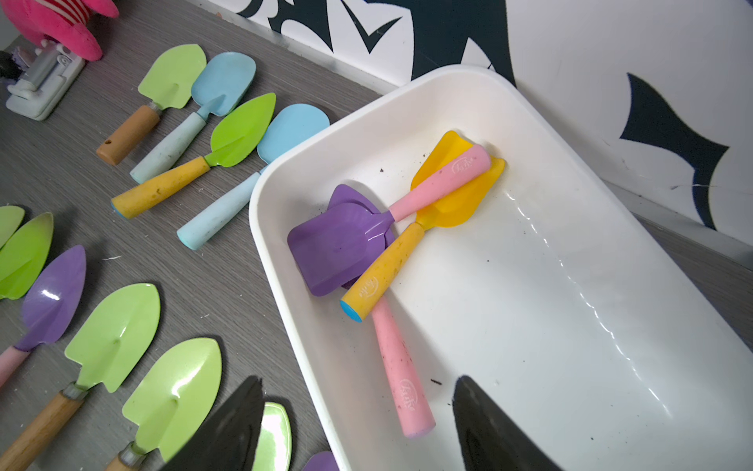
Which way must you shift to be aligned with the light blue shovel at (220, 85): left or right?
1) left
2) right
1
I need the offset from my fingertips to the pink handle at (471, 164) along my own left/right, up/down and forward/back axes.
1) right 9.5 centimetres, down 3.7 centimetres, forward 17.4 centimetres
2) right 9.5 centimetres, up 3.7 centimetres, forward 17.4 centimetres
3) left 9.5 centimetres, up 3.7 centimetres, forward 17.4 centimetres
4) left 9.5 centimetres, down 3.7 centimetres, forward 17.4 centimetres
2
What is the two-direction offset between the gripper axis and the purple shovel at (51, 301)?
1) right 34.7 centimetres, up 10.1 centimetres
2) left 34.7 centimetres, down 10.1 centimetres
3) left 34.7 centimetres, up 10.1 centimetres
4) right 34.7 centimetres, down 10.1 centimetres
2
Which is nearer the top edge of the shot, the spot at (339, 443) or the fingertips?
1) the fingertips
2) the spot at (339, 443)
1
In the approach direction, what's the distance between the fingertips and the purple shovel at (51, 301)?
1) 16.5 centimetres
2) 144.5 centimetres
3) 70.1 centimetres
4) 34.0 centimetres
1
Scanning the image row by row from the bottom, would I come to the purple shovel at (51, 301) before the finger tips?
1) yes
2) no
2
